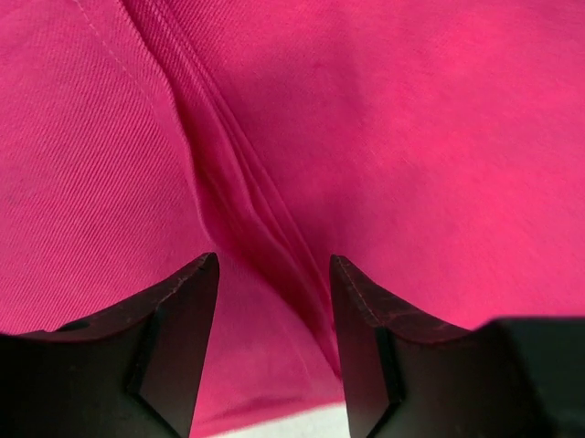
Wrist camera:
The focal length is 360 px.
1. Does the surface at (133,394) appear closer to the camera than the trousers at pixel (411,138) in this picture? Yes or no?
yes
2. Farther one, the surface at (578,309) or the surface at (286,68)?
surface at (578,309)
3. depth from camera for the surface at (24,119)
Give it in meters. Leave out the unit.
0.135
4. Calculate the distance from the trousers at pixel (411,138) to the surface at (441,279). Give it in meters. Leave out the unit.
0.069
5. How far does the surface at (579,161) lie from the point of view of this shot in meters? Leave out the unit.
0.143
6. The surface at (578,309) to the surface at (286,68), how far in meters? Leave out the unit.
0.177
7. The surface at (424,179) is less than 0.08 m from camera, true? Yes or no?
no
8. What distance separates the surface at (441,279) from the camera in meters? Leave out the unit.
0.166
